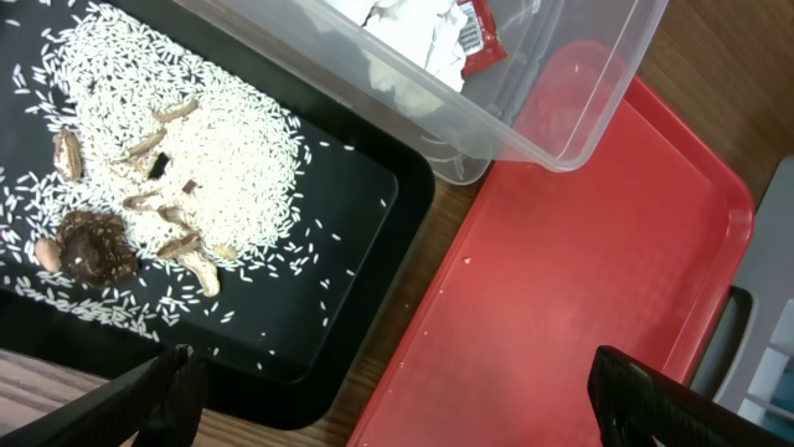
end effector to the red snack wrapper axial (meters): 0.244
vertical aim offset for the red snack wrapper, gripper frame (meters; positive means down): -0.059
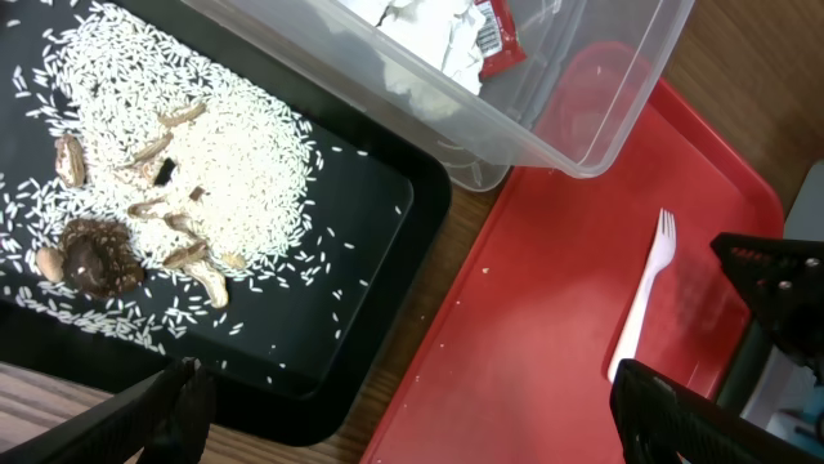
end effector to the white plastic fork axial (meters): 0.254
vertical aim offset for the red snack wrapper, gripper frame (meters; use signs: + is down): -0.059
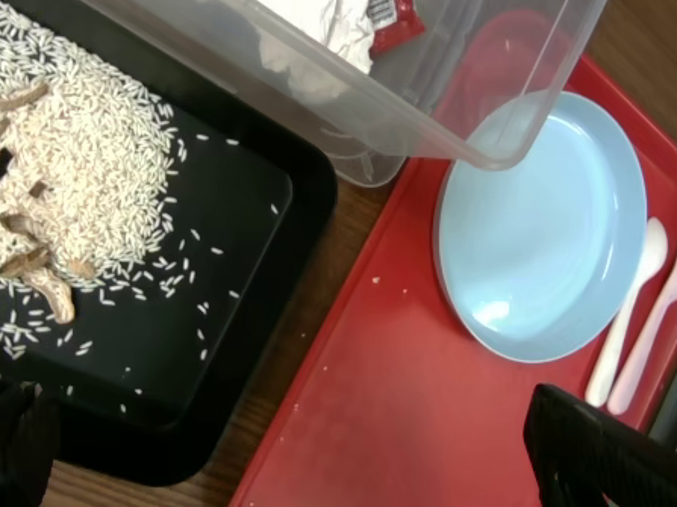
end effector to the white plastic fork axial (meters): 0.270
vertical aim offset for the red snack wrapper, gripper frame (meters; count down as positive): -0.062
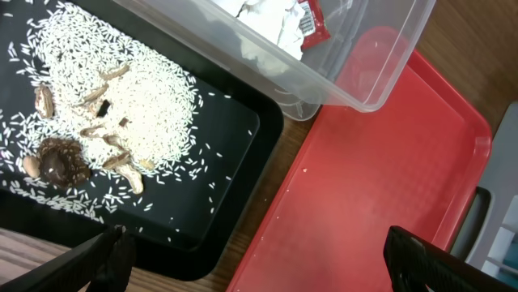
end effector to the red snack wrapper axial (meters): 0.244
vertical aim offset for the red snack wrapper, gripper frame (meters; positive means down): -0.058
